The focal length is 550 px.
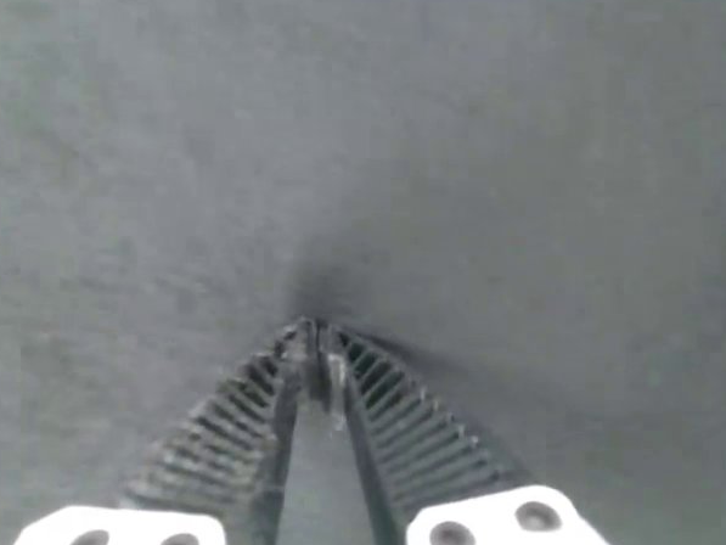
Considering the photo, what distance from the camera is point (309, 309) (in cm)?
13.4

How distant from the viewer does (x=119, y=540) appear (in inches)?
2.80

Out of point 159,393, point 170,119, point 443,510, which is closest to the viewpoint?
point 443,510

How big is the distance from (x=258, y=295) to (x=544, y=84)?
7.9 cm

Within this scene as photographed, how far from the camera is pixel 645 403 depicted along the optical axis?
5.87 inches

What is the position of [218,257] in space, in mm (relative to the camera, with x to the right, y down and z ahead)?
(-33, -4, 128)

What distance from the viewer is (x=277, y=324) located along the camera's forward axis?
0.135 metres

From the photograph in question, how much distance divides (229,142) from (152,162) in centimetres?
1.7

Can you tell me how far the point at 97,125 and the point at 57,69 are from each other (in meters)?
0.013

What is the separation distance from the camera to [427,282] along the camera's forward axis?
5.21 inches

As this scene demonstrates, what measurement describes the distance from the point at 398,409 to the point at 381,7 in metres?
0.077

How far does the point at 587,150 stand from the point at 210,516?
103 mm

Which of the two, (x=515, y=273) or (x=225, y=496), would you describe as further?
(x=515, y=273)

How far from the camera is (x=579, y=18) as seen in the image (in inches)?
4.39

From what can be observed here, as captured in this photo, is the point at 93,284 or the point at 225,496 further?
the point at 93,284

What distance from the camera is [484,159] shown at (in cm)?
12.1

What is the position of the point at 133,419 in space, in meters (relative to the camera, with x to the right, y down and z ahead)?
(-0.059, 0.038, 0.144)

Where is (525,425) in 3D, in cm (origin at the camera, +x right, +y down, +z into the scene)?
(4.4, 4.1, 15.0)

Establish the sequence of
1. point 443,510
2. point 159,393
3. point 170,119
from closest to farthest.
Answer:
point 443,510 < point 170,119 < point 159,393

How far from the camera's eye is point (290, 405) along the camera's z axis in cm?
10.6

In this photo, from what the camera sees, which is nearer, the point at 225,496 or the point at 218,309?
the point at 225,496

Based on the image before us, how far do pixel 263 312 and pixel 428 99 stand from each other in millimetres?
62

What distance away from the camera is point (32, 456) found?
0.479 ft
